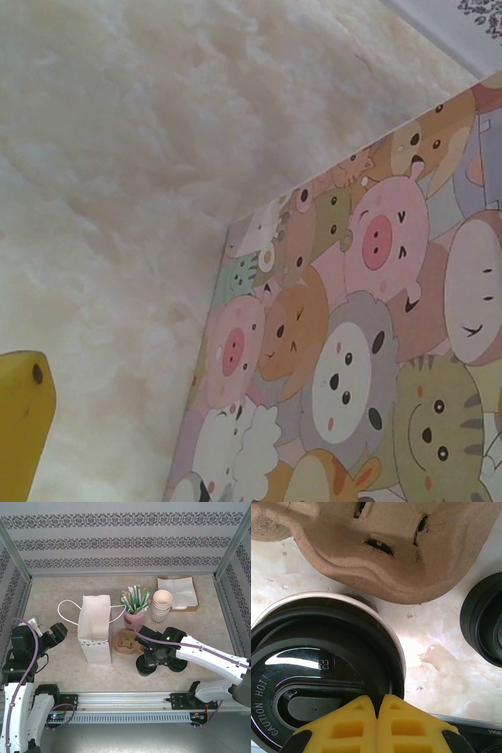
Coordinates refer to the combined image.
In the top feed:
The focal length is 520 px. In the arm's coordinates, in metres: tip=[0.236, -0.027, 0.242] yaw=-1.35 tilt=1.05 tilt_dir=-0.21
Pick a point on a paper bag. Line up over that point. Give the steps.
Paper bag: pixel (426, 307)
Where the gripper would land: (7, 415)
Error right in the picture ≈ 0.103 m
Error up in the picture ≈ 0.036 m
Picture right, in the arm's axes = (cos(yaw), sin(yaw)) = (cos(-1.35), sin(-1.35)) = (0.219, -0.976)
Picture up, in the arm's axes = (-sin(yaw), cos(yaw)) = (0.976, 0.219)
Move = error right × picture right + error up × picture up = 0.103 × (0.219, -0.976) + 0.036 × (0.976, 0.219) = (0.058, -0.093) m
Target = tip + move = (0.236, -0.027) + (0.058, -0.093) = (0.294, -0.120) m
Distance to move = √(0.058² + (-0.093)²) = 0.110 m
Lined up already (within 0.02 m)? 0.110 ≥ 0.02, so no
